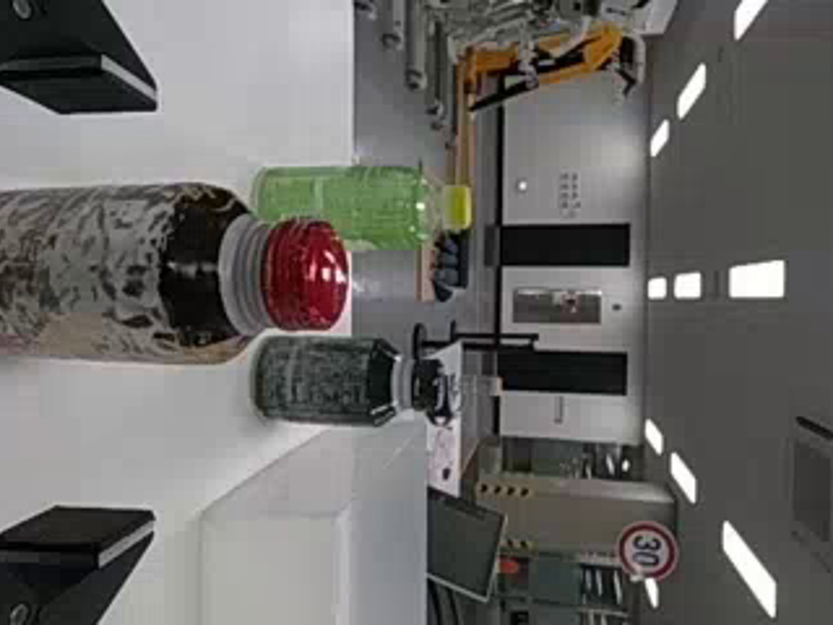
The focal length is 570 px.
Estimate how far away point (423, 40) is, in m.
4.129
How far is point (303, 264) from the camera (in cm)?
18.4
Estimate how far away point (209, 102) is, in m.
0.351
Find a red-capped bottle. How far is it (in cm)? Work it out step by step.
Location: (115, 274)
Edges: (150, 186), (150, 360)
Size in pixels = 360 − 186 = 174 px
Actual size ≈ 5.9 cm
Depth = focal length × actual size / size in pixels = 570 × 5.9 / 174 = 19.3 cm
